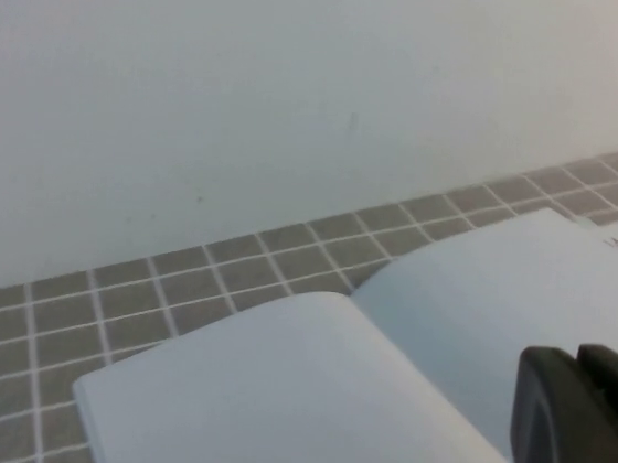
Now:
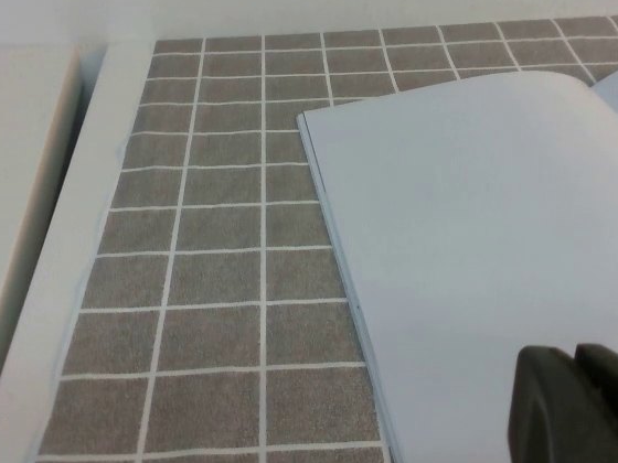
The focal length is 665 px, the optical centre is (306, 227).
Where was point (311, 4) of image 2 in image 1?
[77, 246]
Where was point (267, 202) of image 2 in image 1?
out of view
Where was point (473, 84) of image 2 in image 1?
[246, 310]
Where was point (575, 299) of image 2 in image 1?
out of view
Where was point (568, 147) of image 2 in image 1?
[336, 371]
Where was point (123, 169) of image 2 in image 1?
out of view
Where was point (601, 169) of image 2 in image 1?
[367, 391]
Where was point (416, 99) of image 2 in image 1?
[193, 338]
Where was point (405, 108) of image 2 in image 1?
[183, 351]
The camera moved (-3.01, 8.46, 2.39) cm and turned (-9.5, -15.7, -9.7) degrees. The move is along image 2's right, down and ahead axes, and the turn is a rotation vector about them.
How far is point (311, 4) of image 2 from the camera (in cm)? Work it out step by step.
In image 1: (77, 246)
Lens distortion: small
Corrected for the turn = (77, 246) rotated by (9.5, 15.7, 9.7) degrees = (275, 115)
Disparity in y = 115 − 4 = 111 px
Pixels from centre = 115 − 227 = -112 px
Depth = (focal length × move down − pixels from centre × move ahead) / disparity = (665 × 8.46 − (-112) × 2.39) / 111 = (5625.9 − (-267.68)) / 111 = 5893.58 / 111 = 53.1 cm
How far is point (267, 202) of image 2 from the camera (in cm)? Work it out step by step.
In image 1: out of view, so can't triangulate
Estimated depth ≈ 38.2 cm
